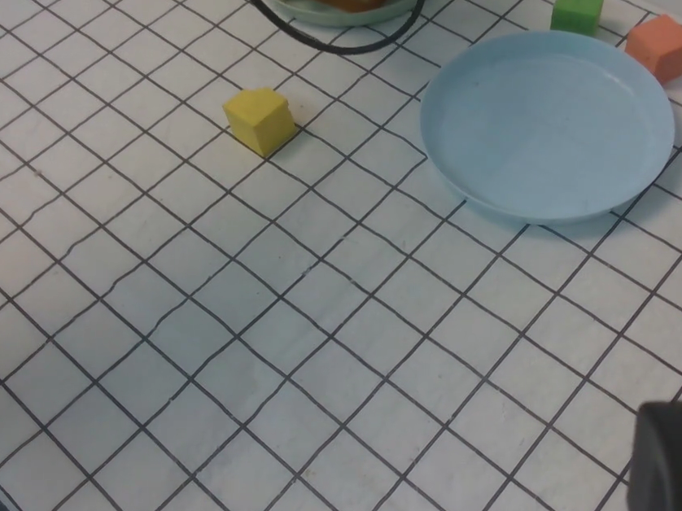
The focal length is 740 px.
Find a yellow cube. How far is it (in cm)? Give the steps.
Position in the image: (257, 111)
Edges: (240, 92), (281, 144)
Span in the image = √((281 − 240)² + (144 − 92)²) = 66 px
Actual span ≈ 4.8 cm
Depth = focal length × actual span ÷ span in the image = 740 × 4.8 ÷ 66 = 53.8 cm
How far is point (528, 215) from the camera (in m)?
0.513
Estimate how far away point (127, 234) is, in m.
0.541
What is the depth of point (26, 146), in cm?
59.2
